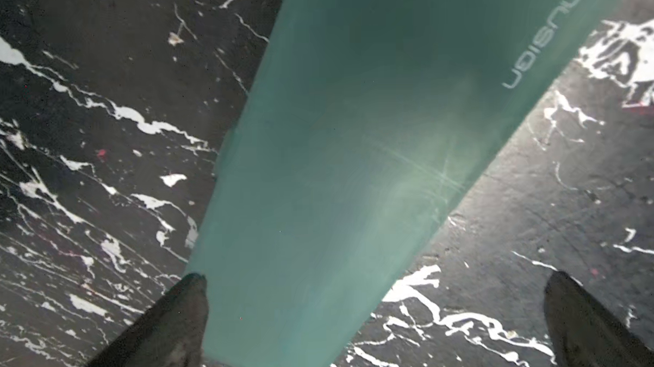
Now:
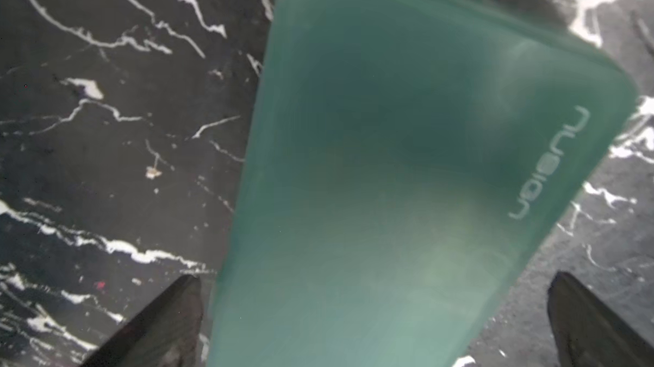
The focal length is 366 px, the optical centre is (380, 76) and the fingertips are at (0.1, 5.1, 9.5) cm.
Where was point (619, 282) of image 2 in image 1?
[578, 202]
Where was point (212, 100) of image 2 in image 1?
out of view
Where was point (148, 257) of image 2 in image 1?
[154, 128]
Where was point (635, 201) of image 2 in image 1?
[603, 123]
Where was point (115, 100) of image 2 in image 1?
out of view
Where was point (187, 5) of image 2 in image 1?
out of view
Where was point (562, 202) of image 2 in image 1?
[547, 81]
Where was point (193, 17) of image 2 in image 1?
out of view
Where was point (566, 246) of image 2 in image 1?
[538, 161]
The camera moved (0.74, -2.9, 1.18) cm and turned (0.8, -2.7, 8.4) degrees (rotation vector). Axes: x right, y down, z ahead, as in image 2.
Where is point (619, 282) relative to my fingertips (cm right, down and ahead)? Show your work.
In image 1: (578, 202)
Lens distortion: small
Without the rotation = (578, 202) rotated by (-0.8, 2.7, -8.4) degrees = (619, 179)
Disparity in y = 179 - 282 = -103 px
Pixels from centre = 179 - 76 = 103 px
Depth = (focal length * move down - pixels from centre * move ahead) / disparity = (366 * (-2.9) - 103 * 1.18) / (-103) = (-1061.4 - 121.54) / (-103) = -1182.94 / (-103) = 11.5 cm
Right of the camera ~ 7.5 cm
Down from the camera ~ 6.0 cm
Offset = (right, down, depth) - fingertips = (7.5, 6.0, 11.5) - (0.1, 5.1, 9.5) = (7.4, 0.9, 2.0) cm
Is that point where the fingertips would close? no
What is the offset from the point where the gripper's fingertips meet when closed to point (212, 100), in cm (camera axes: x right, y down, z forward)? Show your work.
In image 1: out of view, so can't triangulate
Depth ~ 10.4 cm
Right of the camera = (x - centre x) * depth / focal length = (212 - 380) * 10.4 / 366 = -4.8 cm
Down from the camera = (y - centre y) * depth / focal length = (100 - 76) * 10.4 / 366 = 0.7 cm
Offset = (right, down, depth) - fingertips = (-4.8, 0.7, 10.4) - (0.1, 5.1, 9.5) = (-4.9, -4.4, 0.9) cm
Is that point where the fingertips would close? no
